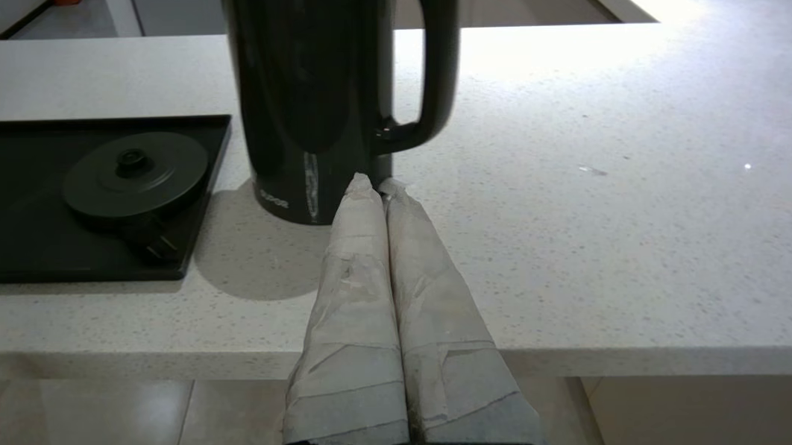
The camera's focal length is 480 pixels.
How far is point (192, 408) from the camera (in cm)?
122.0
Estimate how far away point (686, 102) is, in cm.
55.4
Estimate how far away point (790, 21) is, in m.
0.693
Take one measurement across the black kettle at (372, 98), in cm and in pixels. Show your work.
Actual size ≈ 16.2 cm
Opposite edges: (239, 98), (453, 98)
Size in the image = 453 − 239 = 214 px
